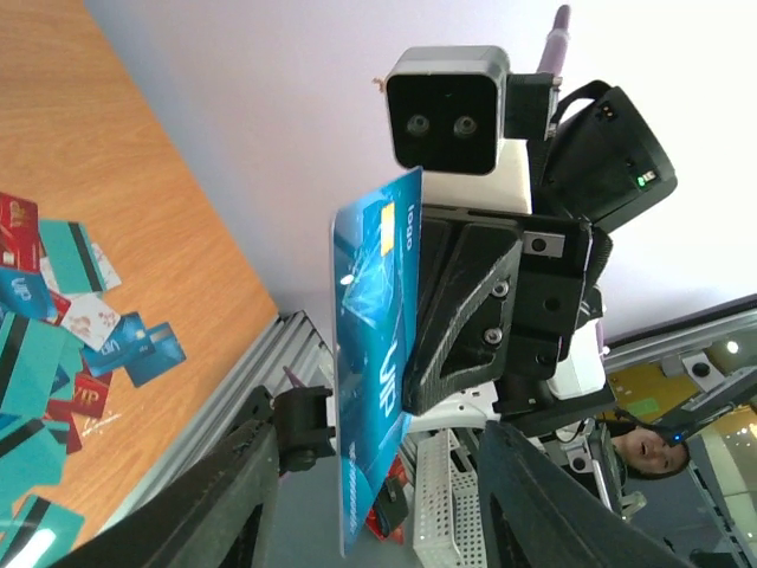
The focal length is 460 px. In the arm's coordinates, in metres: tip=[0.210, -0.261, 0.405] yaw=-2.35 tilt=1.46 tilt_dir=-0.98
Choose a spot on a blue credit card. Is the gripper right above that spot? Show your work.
Blue credit card: at (376, 230)
Where the gripper would land: (341, 456)
Offset right in the picture ≈ -0.027 m, ignoring height (the point only appears right of the landing spot because of the viewpoint)
Offset up in the picture ≈ 0.032 m
Picture right, in the arm's axes = (cos(yaw), sin(yaw)) = (cos(-2.35), sin(-2.35)) = (-0.703, -0.711)
Picture up, in the arm's axes = (-sin(yaw), cos(yaw)) = (0.711, -0.703)
Move = offset right × picture right + offset up × picture up = -0.027 × (-0.703, -0.711) + 0.032 × (0.711, -0.703) = (0.042, -0.003) m
Goal = tip + move = (0.210, -0.261) + (0.042, -0.003) = (0.252, -0.264) m
Length of the move = √(0.042² + (-0.003)²) = 0.042 m
Lined up (within 0.02 m)? 0.042 ≥ 0.02, so no
